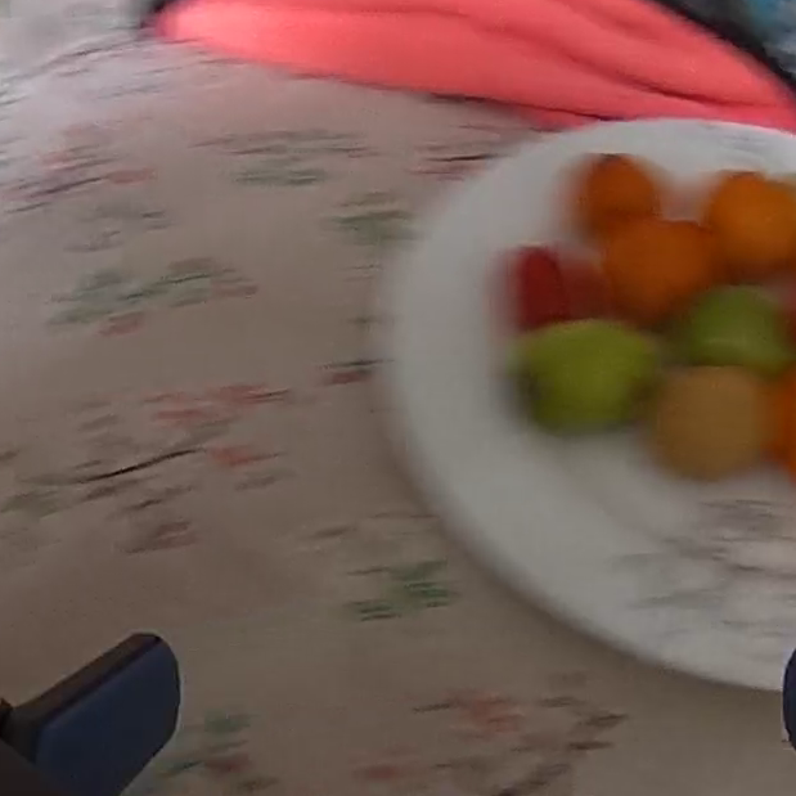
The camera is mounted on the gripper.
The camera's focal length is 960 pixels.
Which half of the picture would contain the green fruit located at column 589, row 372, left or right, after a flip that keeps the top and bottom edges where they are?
left
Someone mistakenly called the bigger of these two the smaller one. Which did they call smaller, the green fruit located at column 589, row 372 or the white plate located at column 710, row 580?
the white plate
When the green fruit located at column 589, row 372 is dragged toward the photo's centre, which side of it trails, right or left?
right
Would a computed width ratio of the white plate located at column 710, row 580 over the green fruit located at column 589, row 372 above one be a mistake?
no
